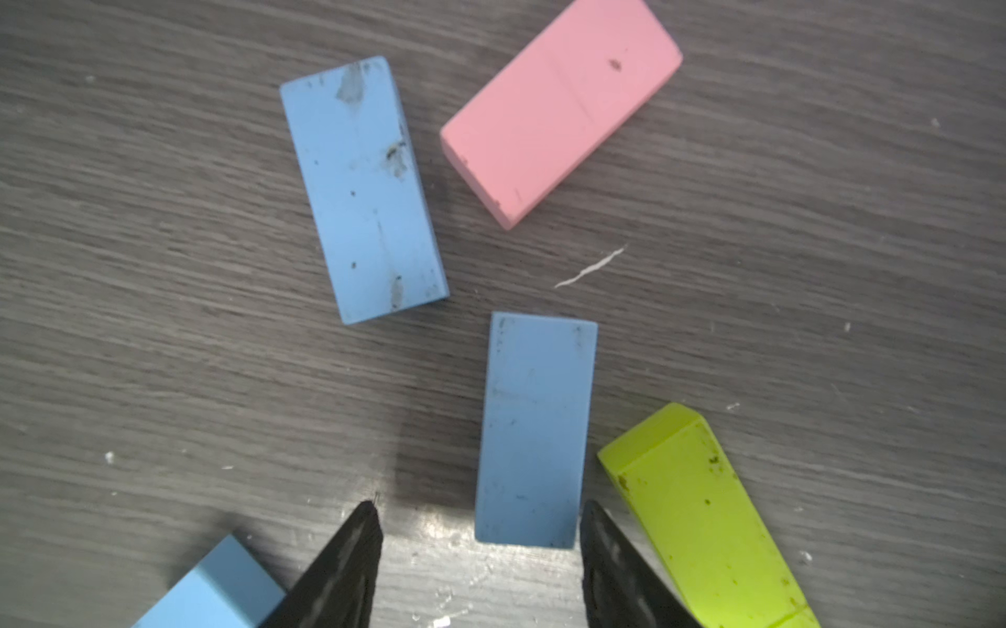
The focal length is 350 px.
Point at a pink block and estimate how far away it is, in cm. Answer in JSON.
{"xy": [561, 109], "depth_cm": 8.9}
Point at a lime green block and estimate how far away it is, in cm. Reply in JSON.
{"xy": [703, 520], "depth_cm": 9.6}
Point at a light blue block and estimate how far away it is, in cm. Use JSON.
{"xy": [536, 429], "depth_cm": 9.5}
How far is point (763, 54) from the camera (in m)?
0.105
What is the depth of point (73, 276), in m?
0.110
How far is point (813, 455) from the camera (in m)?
0.111
